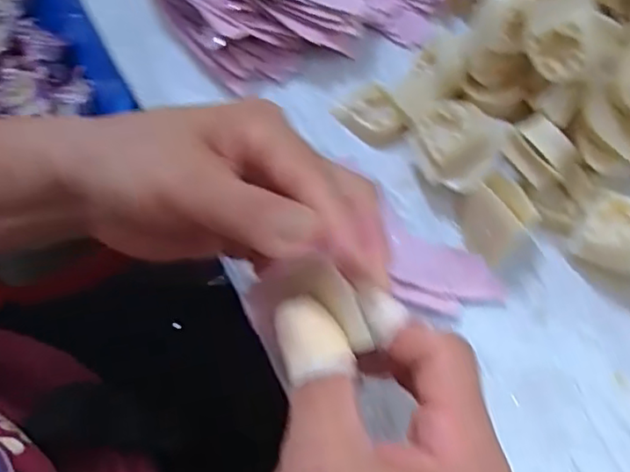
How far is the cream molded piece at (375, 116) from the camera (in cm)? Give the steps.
Edges: (353, 93), (395, 142)
Real span ≈ 4.1 cm
Span in the image = √((395 − 353)² + (142 − 93)²) = 65 px
Focal length ≈ 600 px
Depth = focal length × real span / span in the image = 600 × 4.1 / 65 = 37.8 cm
